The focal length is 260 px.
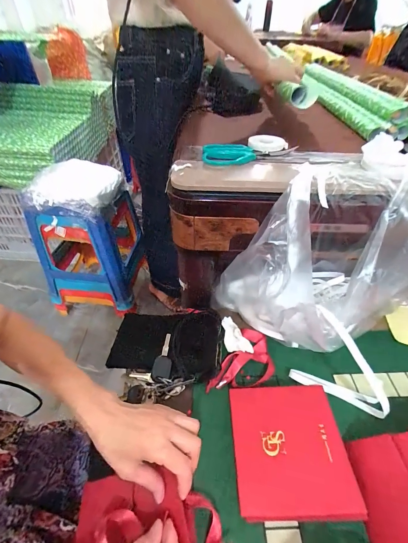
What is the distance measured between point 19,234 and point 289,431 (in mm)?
1406

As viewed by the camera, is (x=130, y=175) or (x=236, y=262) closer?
(x=236, y=262)

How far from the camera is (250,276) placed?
40.2 centimetres

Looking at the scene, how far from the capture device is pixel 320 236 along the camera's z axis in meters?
0.415

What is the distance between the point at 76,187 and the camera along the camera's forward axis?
83.4 centimetres

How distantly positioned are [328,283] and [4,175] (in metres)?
1.276

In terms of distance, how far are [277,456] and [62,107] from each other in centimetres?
164.1

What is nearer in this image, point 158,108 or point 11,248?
point 158,108

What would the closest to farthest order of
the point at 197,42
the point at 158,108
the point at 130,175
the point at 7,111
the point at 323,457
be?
the point at 323,457
the point at 197,42
the point at 158,108
the point at 7,111
the point at 130,175

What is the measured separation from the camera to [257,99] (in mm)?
660

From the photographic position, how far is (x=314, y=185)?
0.367 metres

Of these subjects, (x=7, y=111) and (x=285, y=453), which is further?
(x=7, y=111)

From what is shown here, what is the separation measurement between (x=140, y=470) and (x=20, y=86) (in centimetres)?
172.0

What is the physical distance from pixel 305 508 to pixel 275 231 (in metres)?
0.325

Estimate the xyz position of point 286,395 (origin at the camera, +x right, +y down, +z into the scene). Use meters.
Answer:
(0.119, 0.180, 0.375)

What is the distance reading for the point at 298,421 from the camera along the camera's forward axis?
354 millimetres

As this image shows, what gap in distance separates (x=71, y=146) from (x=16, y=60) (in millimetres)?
528

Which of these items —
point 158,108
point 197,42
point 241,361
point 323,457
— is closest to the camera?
point 323,457

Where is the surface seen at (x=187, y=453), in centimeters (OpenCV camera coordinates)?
(-1.8, 20.4, 29.1)

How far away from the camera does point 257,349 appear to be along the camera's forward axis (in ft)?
1.487

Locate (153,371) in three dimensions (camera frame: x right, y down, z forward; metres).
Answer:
(-0.080, 0.159, 0.411)

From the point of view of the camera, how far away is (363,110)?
544 millimetres

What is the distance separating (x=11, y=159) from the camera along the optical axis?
1.022 meters
